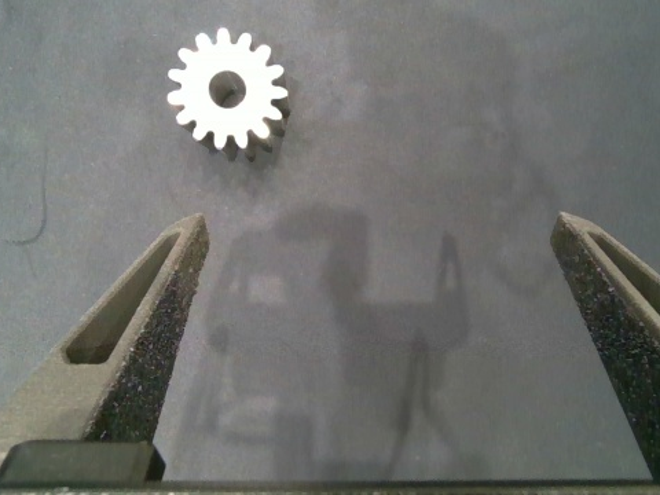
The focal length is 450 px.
Question: At which pixel can you see the larger gear, and how far away, in centimetres?
Answer: x=227, y=91, 20.7 centimeters

Question: Could you estimate how far point x=513, y=349 is from the camera? I need it in centimetres.
Answer: 23.6 centimeters.

Question: Please estimate how far point x=47, y=223 lies from point x=487, y=433. I need it in centimetres.
Answer: 24.9 centimeters.

